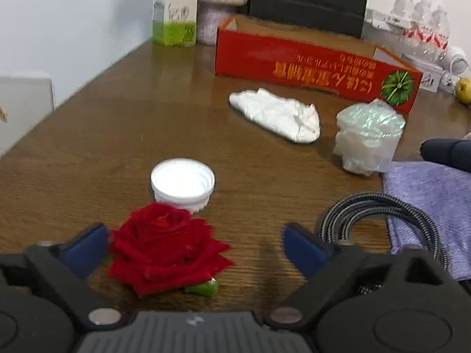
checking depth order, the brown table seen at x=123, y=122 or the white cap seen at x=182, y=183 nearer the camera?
white cap
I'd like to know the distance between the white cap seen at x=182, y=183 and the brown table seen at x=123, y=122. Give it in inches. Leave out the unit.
5.1
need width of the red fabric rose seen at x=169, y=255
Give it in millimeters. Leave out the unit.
49
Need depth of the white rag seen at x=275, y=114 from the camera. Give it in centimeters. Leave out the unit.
31.0
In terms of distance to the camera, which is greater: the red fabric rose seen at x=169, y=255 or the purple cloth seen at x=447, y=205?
purple cloth
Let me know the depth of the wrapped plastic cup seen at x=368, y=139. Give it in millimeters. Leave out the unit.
220
